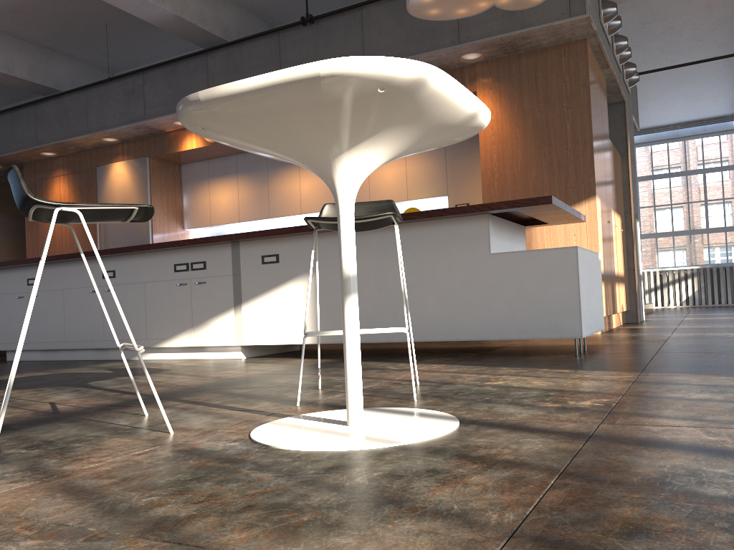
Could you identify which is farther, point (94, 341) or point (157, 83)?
point (157, 83)

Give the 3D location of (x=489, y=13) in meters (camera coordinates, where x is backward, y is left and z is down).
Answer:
(-5.71, -0.86, -2.48)

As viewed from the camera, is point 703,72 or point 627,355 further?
point 703,72

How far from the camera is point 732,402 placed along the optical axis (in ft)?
6.57

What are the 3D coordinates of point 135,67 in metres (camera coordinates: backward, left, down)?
(-9.15, 3.73, -3.19)

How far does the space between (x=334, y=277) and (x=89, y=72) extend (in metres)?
6.57

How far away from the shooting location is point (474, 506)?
3.67 ft

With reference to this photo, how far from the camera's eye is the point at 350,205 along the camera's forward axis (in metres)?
1.91

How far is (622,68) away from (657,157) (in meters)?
7.30

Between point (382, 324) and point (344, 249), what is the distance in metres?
2.49

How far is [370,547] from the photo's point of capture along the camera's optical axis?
0.95 metres

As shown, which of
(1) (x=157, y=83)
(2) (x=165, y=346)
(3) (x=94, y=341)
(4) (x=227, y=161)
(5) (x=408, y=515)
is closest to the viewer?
(5) (x=408, y=515)

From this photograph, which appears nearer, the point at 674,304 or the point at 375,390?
the point at 375,390

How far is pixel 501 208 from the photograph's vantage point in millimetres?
3872

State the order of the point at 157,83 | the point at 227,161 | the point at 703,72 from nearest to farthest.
the point at 157,83 < the point at 227,161 < the point at 703,72

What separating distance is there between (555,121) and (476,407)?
442 centimetres

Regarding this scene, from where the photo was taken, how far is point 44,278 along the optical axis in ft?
19.5

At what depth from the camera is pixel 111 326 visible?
2268mm

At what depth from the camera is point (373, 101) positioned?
5.24 ft

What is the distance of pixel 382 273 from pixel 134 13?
169 inches

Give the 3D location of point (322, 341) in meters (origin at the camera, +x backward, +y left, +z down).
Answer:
(-4.58, 0.51, 0.38)

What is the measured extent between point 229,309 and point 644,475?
412 cm

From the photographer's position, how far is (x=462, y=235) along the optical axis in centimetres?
411
